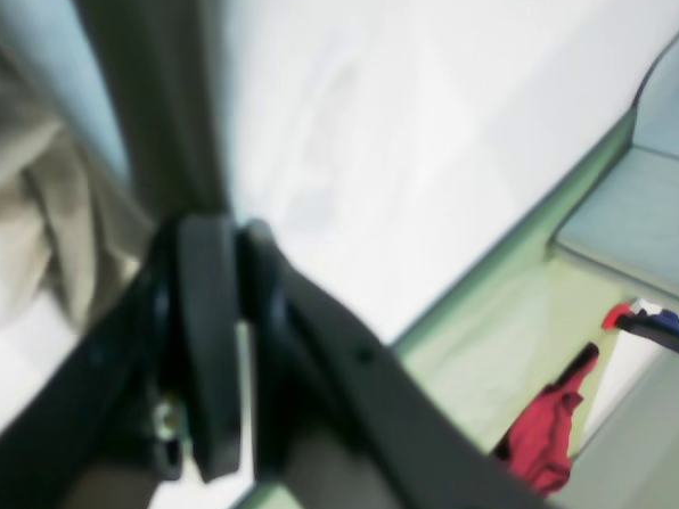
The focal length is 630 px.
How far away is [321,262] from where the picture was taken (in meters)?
0.281

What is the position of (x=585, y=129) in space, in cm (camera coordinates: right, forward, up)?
(15.5, 44.6, 8.0)

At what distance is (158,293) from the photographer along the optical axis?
0.097 metres

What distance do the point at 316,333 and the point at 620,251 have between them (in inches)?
16.80

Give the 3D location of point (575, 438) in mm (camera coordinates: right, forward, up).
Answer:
(382, 1082, -307)

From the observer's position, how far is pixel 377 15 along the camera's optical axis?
9.27 inches

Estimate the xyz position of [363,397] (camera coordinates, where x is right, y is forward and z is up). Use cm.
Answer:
(0.3, 7.6, -1.7)

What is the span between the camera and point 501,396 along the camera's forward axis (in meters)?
0.605

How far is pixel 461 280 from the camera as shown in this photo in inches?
16.31

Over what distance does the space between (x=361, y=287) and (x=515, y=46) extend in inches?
5.33

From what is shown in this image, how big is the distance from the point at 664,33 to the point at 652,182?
0.325ft

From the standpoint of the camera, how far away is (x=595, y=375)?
0.881 m

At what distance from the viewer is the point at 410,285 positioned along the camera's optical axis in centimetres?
36.3

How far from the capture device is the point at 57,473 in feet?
0.198

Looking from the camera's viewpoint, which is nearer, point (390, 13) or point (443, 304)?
point (390, 13)

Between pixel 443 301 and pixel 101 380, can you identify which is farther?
pixel 443 301

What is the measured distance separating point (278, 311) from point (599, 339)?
2.559 ft

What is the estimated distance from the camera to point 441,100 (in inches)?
11.69

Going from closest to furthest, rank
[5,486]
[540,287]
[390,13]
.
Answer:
[5,486], [390,13], [540,287]

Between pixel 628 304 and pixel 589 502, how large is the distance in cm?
60.0

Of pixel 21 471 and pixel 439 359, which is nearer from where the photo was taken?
pixel 21 471

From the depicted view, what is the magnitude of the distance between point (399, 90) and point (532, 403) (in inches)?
21.01

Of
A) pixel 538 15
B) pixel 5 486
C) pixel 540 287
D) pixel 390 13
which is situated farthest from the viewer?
pixel 540 287
